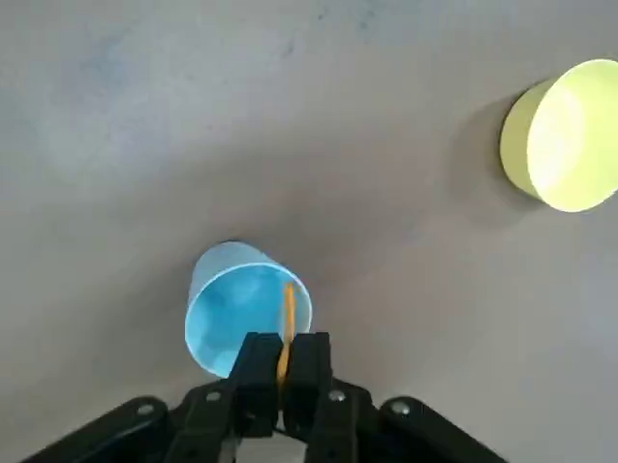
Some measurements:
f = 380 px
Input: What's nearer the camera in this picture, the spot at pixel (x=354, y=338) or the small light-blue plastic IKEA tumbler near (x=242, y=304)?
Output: The small light-blue plastic IKEA tumbler near (x=242, y=304).
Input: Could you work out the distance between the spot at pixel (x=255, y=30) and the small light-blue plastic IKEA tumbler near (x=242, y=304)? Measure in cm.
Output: ~19.9cm.
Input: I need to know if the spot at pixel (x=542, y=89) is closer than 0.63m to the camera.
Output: Yes.
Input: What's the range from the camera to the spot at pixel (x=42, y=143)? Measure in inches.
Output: ~9.6in.
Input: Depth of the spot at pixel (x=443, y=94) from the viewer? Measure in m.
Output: ~0.306m.
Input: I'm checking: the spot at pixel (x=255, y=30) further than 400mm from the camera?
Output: No.
